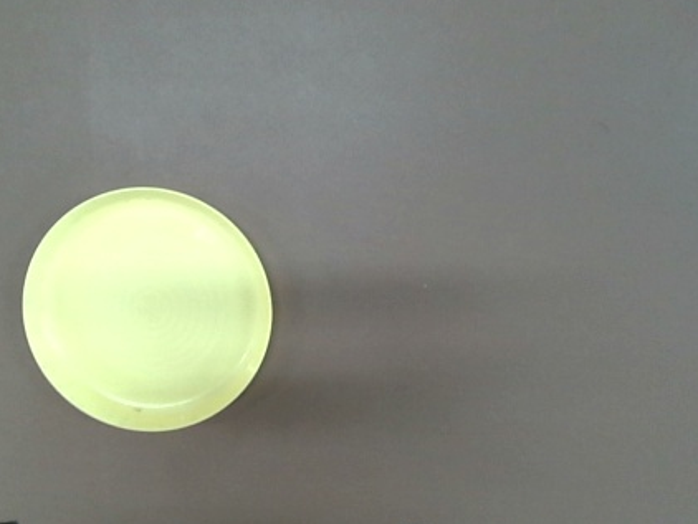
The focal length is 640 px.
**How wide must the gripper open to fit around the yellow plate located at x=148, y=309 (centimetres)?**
It measures about 18.8 cm.

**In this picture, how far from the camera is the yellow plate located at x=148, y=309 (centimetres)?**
Close to 49.3 cm.

